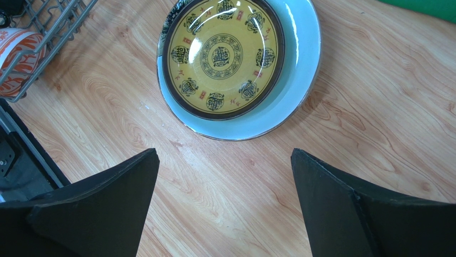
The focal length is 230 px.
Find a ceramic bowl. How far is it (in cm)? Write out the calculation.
Location: (190, 54)
Edge pixels: (157, 70), (317, 70)
Apparent span = 317 - 157 = 160 px
Actual span ~ 19.3 cm
Distance from the camera = focal length * actual span / apparent span = 230 * 19.3 / 160 = 27.7 cm
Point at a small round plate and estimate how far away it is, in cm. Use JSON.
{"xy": [223, 47], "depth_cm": 27.4}
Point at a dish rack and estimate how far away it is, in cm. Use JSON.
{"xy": [45, 20], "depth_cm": 41.4}
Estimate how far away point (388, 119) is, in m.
0.242
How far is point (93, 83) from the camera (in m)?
0.382
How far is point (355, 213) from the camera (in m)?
0.075
